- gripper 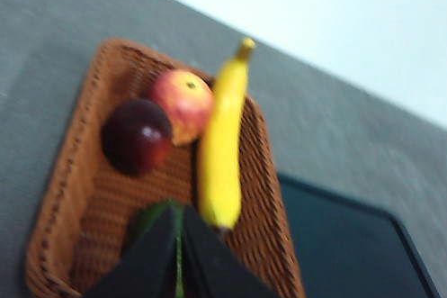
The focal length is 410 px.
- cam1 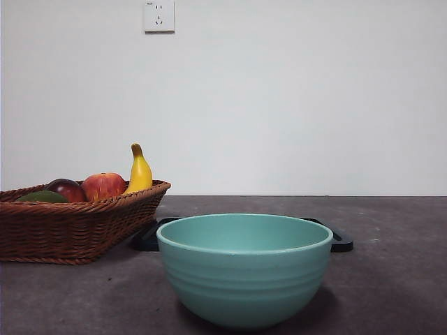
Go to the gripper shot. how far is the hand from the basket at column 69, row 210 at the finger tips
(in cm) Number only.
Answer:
18.0
